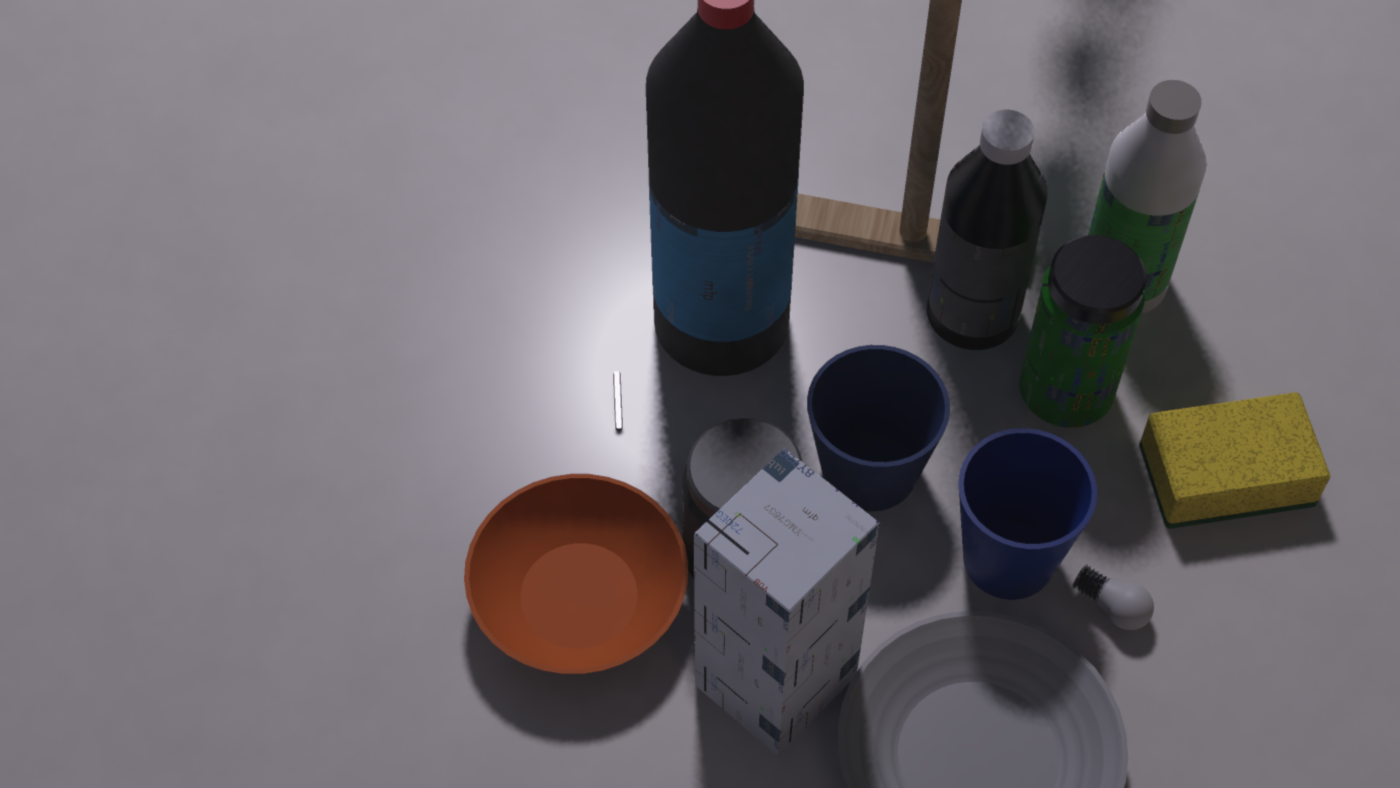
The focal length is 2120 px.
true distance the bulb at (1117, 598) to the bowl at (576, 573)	0.3 m.
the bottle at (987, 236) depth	1.3 m.
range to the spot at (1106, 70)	1.5 m.
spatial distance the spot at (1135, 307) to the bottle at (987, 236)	0.1 m.
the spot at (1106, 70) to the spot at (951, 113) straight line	0.1 m.
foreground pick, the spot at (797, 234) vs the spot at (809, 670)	The spot at (809, 670).
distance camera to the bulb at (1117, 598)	1.2 m.
